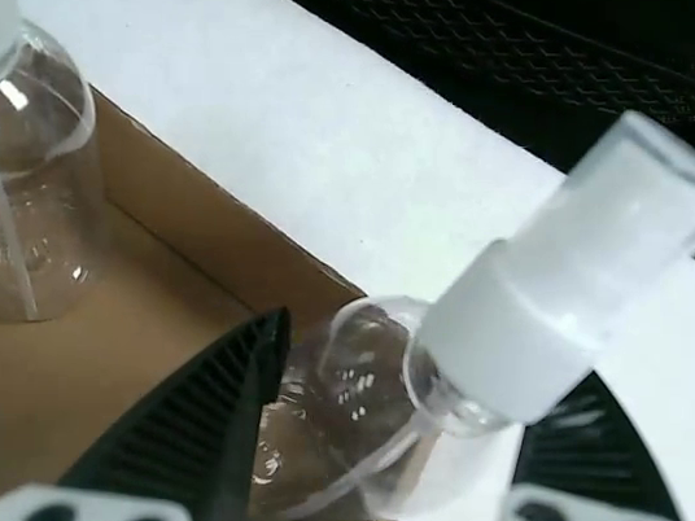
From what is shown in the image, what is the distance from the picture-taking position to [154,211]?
192 millimetres

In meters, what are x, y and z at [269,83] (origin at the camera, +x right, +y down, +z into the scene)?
(-0.033, -0.074, 0.242)

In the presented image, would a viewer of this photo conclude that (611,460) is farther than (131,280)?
No

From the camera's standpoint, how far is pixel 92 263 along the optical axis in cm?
17.8

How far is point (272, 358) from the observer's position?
118mm

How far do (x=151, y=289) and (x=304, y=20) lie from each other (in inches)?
5.60

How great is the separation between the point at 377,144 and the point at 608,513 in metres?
0.19

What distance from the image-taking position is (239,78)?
0.782 ft

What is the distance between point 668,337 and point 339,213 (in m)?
0.15

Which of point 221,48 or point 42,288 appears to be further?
point 221,48

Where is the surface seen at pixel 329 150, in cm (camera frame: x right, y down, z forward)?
(-0.7, -4.5, 23.8)

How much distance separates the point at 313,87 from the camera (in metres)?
0.25

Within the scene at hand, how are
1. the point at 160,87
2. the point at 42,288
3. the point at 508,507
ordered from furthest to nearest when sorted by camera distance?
the point at 160,87, the point at 42,288, the point at 508,507

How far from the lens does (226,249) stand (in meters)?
0.19

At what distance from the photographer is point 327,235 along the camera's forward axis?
224mm

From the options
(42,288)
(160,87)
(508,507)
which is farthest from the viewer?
(160,87)

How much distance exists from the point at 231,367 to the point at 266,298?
85mm

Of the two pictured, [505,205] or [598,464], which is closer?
[598,464]

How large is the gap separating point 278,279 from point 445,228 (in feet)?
0.28

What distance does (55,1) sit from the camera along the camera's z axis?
0.23m

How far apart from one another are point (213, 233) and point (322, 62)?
110mm

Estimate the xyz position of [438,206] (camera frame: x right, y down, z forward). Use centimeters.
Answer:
(3.8, -2.2, 24.4)

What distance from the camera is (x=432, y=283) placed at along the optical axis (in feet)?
0.75
